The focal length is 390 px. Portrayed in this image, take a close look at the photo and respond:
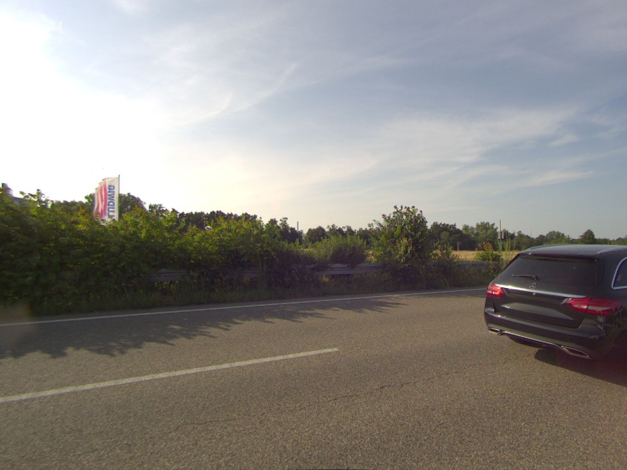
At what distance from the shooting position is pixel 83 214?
8490 millimetres

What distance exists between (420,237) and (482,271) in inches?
338

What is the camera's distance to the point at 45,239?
8033mm

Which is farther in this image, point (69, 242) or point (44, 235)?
point (69, 242)

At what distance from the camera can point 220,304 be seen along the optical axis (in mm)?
8127

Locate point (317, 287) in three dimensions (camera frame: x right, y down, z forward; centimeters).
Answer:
(12, 131, 996)

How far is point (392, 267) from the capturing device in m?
11.5

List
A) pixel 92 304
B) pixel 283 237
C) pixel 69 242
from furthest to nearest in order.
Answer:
pixel 283 237 > pixel 69 242 > pixel 92 304

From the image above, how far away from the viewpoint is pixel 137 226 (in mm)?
9083

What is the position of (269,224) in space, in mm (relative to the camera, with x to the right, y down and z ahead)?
(-1185, -276, 10606)

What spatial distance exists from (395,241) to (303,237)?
2860 mm

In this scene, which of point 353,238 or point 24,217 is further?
point 353,238

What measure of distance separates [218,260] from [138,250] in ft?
6.14

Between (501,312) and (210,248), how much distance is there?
25.8 feet

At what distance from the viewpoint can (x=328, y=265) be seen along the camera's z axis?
37.1ft

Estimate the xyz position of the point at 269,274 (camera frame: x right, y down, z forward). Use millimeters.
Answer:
(-1149, 1014, 10253)

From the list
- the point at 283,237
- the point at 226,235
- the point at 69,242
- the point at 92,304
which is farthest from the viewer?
the point at 283,237

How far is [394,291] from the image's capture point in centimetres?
1015

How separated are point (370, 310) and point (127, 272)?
209 inches

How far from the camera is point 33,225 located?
25.9 feet

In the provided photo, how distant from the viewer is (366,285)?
10752 mm

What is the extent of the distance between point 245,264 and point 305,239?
1.88m

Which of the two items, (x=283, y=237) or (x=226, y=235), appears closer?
(x=226, y=235)
